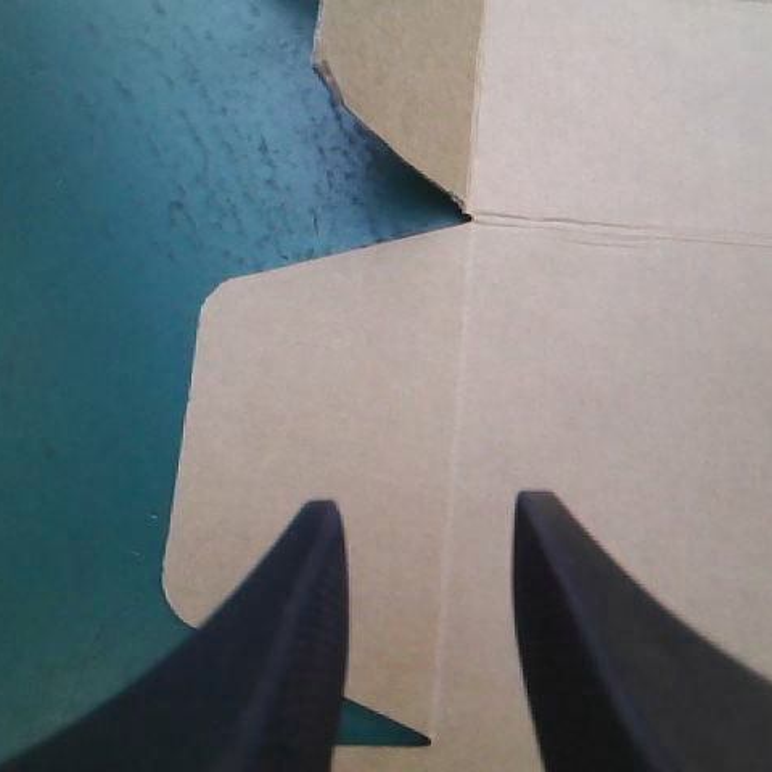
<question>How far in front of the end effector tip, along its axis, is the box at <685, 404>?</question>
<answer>Approx. 6.3 inches.</answer>
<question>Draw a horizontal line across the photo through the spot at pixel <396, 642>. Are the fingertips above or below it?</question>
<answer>The fingertips appear above the spot at pixel <396, 642> in the photo.</answer>
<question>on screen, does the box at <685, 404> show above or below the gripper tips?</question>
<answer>The box at <685, 404> appears above the gripper tips in the photo.</answer>
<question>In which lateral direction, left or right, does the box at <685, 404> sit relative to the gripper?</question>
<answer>For the box at <685, 404>, it's right.</answer>
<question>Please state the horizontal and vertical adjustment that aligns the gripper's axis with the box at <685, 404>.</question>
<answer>You'd move 3.8 inches to the right and 2.0 inches down.</answer>
